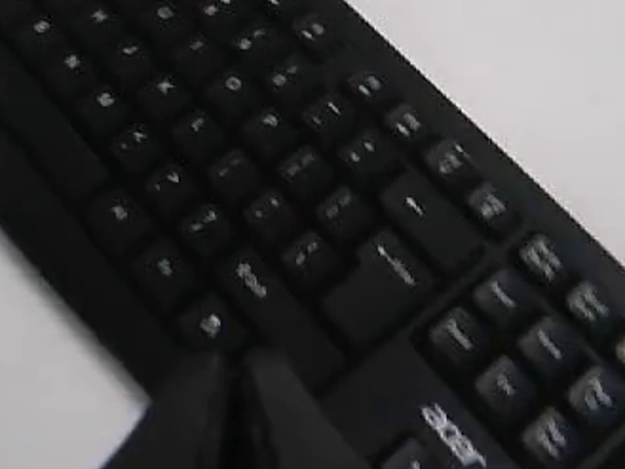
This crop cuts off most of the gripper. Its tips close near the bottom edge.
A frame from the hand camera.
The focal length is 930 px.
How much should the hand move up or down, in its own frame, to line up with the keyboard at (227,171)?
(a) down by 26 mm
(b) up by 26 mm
a
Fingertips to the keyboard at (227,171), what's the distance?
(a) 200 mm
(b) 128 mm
a
